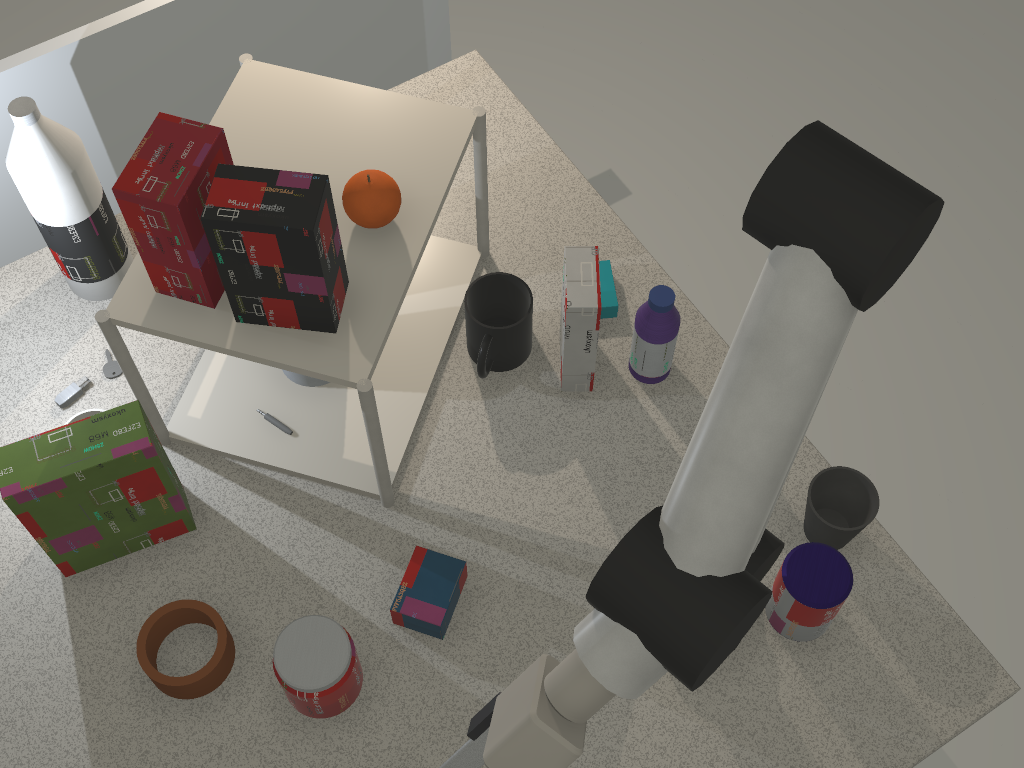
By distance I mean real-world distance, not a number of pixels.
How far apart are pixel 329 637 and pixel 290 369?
27.7 cm

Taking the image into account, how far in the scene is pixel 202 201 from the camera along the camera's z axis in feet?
3.92

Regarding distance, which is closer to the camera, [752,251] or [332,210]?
[332,210]

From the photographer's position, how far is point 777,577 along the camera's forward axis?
1347mm

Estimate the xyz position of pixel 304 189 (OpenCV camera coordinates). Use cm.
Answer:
(-18.9, -17.7, 115.2)

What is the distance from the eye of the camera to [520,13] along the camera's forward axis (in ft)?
8.97

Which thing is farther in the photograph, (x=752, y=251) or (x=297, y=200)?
(x=752, y=251)

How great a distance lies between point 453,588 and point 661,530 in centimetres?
59.6

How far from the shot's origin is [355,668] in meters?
1.31

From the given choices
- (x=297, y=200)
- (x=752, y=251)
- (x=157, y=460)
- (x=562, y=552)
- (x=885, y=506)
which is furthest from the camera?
(x=752, y=251)

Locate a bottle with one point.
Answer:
(654,336)

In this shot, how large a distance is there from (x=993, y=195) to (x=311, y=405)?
157.0 centimetres

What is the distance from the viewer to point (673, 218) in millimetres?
2453

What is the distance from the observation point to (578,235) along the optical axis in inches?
65.96

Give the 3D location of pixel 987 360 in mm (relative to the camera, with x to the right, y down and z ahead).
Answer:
(860, -42, 2289)

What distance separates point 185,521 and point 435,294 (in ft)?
1.39

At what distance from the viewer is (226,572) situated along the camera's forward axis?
4.708 feet

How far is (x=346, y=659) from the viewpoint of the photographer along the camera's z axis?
50.41 inches
